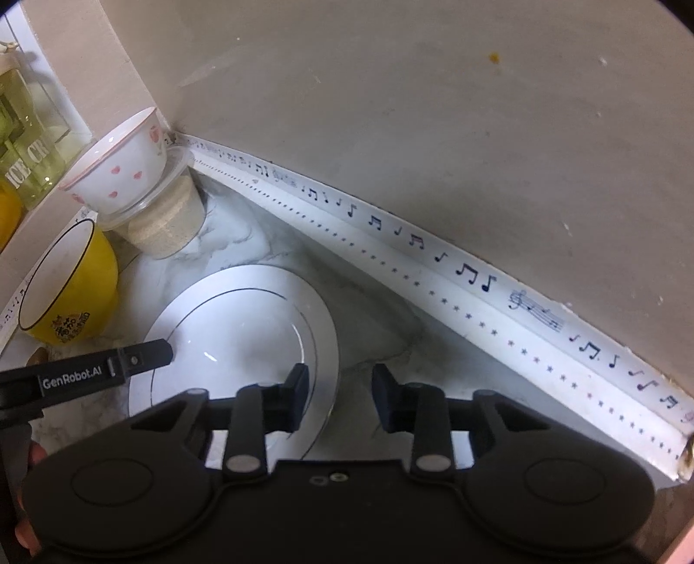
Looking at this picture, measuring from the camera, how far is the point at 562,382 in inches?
4.22

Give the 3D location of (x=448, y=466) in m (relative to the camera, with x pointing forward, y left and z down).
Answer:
(0.056, -0.022, 0.034)

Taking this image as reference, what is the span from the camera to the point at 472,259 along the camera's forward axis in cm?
13.2

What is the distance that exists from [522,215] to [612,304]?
0.157 feet

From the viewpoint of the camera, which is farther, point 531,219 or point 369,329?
point 369,329

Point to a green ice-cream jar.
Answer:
(21,164)

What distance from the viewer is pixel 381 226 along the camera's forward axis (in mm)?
161

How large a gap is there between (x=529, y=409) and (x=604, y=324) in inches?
2.24

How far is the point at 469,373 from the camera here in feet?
0.55

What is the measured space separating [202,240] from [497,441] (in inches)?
12.04

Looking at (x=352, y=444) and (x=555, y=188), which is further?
(x=352, y=444)

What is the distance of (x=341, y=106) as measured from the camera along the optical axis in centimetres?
11.8

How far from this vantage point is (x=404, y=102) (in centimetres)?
9.5

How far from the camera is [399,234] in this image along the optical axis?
0.509 feet

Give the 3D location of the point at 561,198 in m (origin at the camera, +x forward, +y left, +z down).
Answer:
(0.078, -0.067, -0.030)

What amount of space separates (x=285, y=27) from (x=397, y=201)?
9.4 cm

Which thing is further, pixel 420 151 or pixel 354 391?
pixel 354 391

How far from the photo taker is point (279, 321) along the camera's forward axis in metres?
0.22
